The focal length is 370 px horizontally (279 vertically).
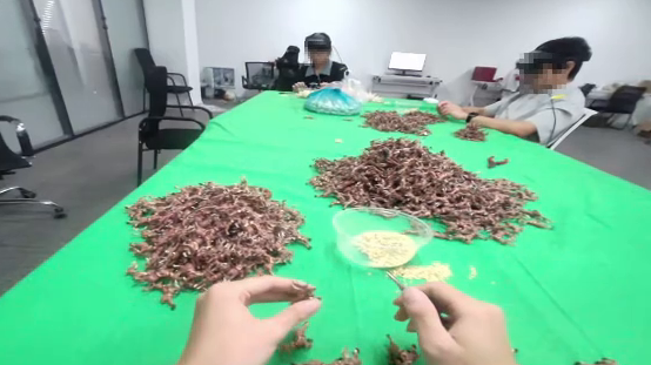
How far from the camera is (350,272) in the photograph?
49.2 centimetres

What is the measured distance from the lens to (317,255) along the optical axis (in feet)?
1.720

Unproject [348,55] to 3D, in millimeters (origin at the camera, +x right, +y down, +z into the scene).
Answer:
(351, -2734, 6640)

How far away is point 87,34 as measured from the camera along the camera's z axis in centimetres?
569.4

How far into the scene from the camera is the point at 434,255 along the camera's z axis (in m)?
0.562

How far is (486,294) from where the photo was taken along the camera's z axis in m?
0.470

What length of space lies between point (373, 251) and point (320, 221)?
0.129m

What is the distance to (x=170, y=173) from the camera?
2.699ft

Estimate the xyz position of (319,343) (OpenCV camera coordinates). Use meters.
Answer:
(-0.006, 0.214, 0.346)

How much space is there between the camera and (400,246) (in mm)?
535

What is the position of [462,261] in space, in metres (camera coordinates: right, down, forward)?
(0.202, 0.158, 0.552)

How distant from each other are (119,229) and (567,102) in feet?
6.528

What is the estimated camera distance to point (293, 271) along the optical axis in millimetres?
484

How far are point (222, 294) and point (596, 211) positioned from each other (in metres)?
0.832

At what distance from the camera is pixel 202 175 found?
83.0 centimetres
